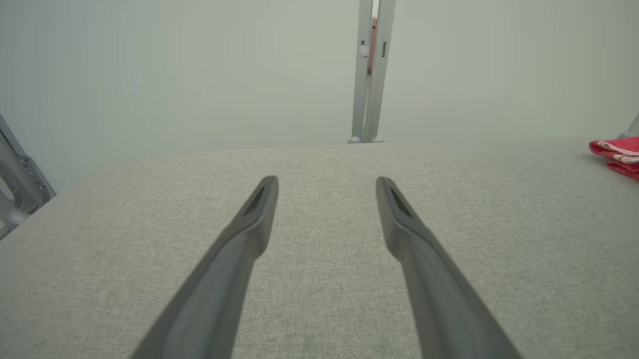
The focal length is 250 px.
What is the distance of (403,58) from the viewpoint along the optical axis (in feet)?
2.064

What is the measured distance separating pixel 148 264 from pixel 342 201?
0.651 ft

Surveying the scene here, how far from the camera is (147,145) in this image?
711 mm

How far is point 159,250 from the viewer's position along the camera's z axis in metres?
0.227

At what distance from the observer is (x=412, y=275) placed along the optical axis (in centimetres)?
7.1

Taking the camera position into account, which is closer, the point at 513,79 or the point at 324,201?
the point at 324,201

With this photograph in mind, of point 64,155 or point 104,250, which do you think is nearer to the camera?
point 104,250

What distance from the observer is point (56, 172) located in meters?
0.731

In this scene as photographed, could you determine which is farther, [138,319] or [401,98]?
[401,98]

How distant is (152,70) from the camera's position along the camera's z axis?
607 millimetres

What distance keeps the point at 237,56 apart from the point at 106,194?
0.440 m

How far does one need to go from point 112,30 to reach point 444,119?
894 mm

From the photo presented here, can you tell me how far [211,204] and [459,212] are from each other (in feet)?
0.906

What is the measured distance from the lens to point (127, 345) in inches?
6.31

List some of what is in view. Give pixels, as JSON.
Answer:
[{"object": "garment", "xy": [616, 154]}]

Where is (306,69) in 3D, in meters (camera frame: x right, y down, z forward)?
(-0.033, -0.261, 0.637)

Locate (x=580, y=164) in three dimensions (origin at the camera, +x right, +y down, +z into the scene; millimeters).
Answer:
(402, -7, 360)

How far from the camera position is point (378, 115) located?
28.03 inches
